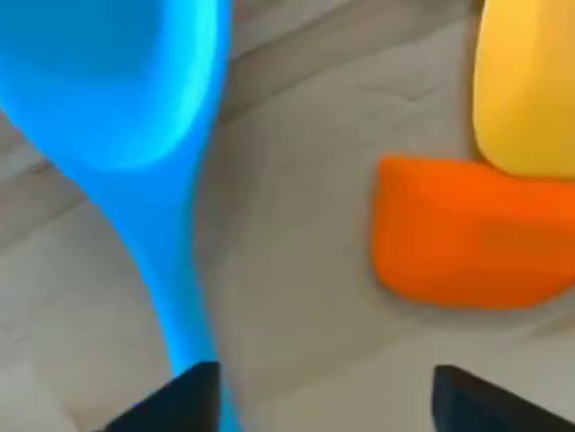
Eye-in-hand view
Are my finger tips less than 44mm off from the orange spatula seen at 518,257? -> no
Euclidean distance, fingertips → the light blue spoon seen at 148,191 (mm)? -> 59
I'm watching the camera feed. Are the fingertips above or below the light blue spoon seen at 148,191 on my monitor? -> below
